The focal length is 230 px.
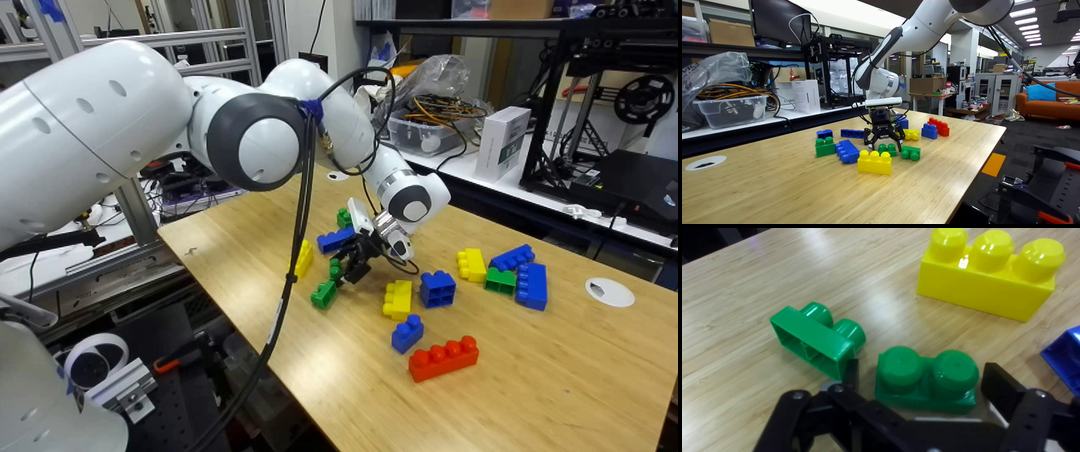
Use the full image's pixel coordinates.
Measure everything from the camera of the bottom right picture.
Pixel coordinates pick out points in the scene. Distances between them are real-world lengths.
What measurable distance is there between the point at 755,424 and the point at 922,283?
16.4cm

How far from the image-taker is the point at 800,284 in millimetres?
219

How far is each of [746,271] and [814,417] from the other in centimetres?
19.5

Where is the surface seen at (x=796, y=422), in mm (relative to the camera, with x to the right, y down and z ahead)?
(-33, 32, 89)

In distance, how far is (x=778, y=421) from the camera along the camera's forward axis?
90mm

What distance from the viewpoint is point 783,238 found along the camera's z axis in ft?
0.849

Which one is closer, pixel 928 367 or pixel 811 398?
pixel 811 398

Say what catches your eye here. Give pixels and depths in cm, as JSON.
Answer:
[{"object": "yellow block", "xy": [985, 289], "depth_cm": 17.5}, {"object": "green block", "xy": [926, 383], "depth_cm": 13.8}, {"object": "loose green brick", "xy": [816, 336], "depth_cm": 15.0}]

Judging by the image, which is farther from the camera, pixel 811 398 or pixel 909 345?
pixel 909 345

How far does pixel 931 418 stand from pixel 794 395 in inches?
3.45

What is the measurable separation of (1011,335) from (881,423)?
0.473ft

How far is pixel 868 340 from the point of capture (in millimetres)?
182

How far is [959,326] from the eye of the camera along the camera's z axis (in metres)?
0.186

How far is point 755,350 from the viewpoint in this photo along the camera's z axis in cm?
18.2

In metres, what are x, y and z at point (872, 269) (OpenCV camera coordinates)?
(-0.008, -0.071, 0.227)

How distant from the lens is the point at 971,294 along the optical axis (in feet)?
0.601

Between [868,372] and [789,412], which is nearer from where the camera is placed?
[789,412]

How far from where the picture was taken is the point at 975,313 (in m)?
0.192
